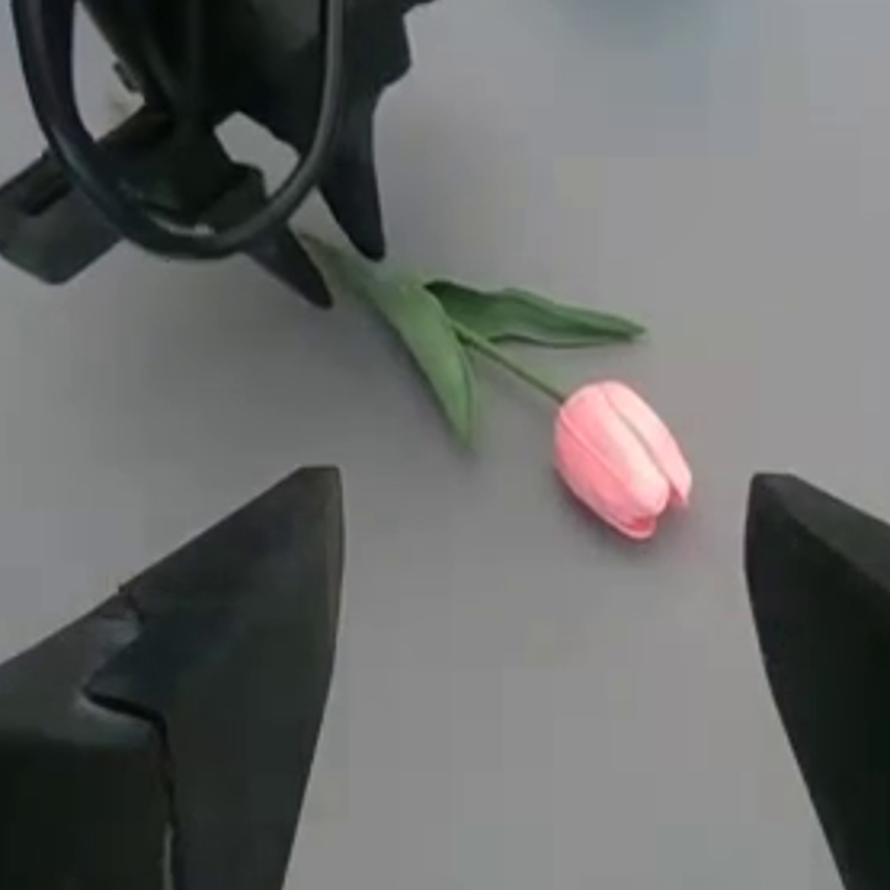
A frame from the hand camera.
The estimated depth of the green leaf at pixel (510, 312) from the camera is 363 millimeters.
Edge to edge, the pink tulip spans 44 millimeters.
